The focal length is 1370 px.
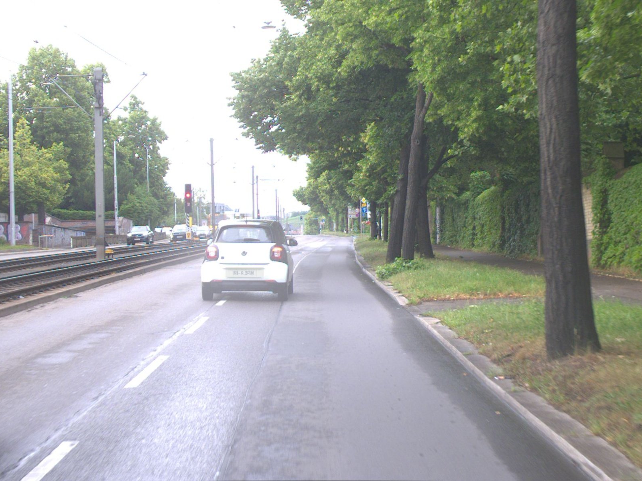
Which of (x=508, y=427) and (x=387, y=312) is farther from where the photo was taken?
(x=387, y=312)

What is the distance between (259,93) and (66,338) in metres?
26.8

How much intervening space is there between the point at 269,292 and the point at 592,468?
1685 cm

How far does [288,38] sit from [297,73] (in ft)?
9.16

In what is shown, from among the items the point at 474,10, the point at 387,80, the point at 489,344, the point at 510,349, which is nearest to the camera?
the point at 510,349

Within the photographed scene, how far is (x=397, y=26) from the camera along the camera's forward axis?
35431mm

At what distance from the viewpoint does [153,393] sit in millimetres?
11903

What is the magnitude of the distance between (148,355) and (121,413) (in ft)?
15.2

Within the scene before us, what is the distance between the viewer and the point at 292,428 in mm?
10171

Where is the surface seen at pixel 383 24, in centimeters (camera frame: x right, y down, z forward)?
(145, -500, 3200)

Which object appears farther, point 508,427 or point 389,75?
point 389,75

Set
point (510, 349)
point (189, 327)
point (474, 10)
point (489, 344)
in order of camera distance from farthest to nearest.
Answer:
point (474, 10), point (189, 327), point (489, 344), point (510, 349)

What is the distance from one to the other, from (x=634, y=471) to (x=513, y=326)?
8.50m

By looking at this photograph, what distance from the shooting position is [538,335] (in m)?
14.6

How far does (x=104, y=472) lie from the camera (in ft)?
27.0

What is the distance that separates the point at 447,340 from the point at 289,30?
107 feet

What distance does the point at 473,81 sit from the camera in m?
32.3

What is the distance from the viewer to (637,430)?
29.2 feet

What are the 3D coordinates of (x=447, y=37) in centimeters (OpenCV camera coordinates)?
(280, -449, 3052)

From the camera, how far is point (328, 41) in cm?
4028

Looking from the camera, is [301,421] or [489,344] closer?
[301,421]

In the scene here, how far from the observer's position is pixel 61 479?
8.02m

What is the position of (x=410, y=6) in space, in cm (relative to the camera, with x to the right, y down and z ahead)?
(208, -541, 3195)
